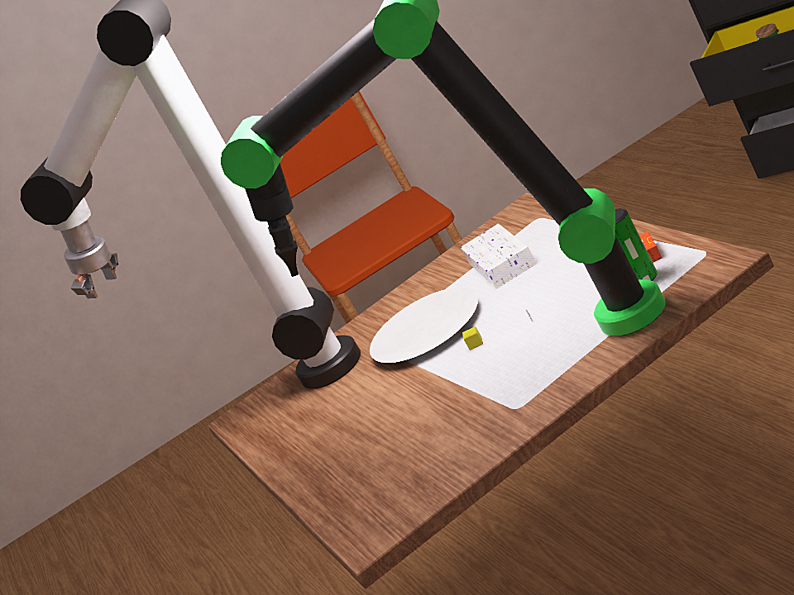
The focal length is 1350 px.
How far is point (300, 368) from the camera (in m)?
2.65
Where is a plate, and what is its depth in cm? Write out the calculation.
Pixel: (423, 325)
Endpoints: (371, 356), (475, 293)
Size in the image = sqrt((475 - 371)^2 + (356 - 293)^2) = 122 px
Physical size ≈ 23.2 cm
Depth = focal length * physical size / size in the image = 1350 * 23.2 / 122 = 256.7 cm
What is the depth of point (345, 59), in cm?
206.9
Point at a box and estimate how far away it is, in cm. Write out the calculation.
Pixel: (498, 255)
Endpoints: (476, 269), (520, 241)
Size in the image = sqrt((520 - 476)^2 + (269 - 241)^2) = 52 px
Physical size ≈ 10.3 cm
Depth = focal length * physical size / size in the image = 1350 * 10.3 / 52 = 267.4 cm
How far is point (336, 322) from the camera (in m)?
4.84
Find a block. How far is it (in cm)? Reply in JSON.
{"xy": [472, 338], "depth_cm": 242.3}
